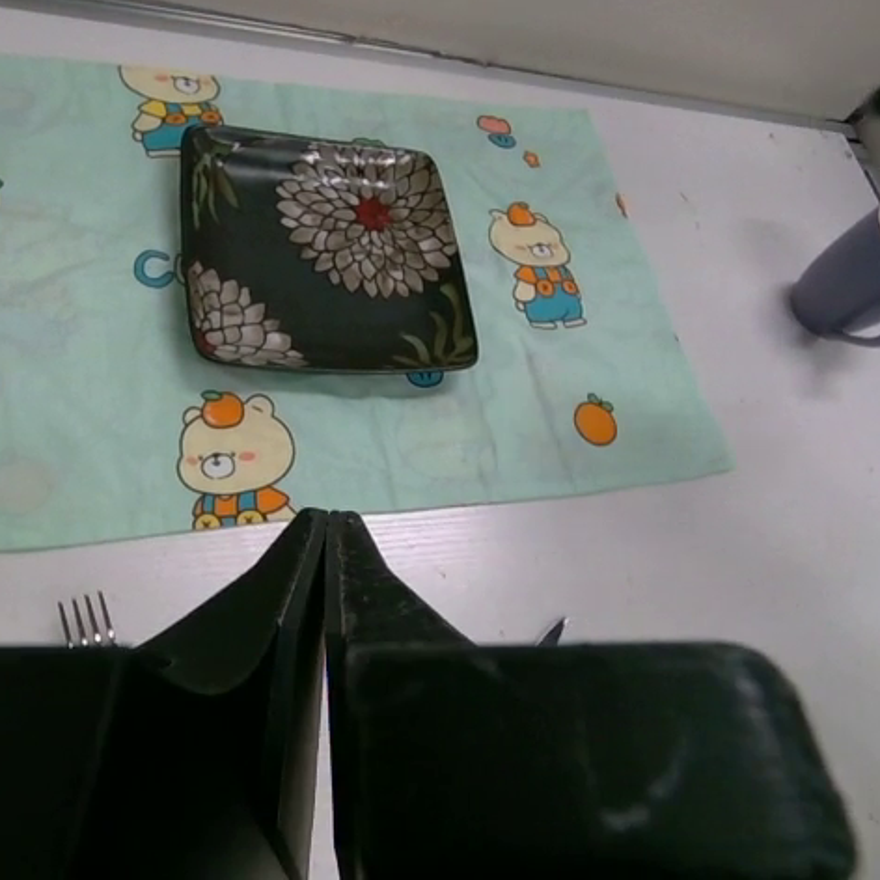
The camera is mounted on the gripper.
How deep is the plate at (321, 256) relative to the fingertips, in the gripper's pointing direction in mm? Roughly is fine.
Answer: 339 mm.
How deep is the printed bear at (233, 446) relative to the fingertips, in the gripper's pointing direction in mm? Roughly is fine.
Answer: 194 mm.
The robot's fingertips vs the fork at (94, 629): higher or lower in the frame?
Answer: Higher.
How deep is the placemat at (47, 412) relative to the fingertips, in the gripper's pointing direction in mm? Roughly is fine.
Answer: 194 mm.
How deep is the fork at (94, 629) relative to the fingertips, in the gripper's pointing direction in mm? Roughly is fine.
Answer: 81 mm.
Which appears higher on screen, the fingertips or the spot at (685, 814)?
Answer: The fingertips.
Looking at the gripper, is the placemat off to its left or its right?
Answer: Left.
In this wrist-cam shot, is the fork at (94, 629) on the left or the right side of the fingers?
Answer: Left.
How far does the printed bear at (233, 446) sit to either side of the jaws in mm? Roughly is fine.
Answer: Left: 66 mm.
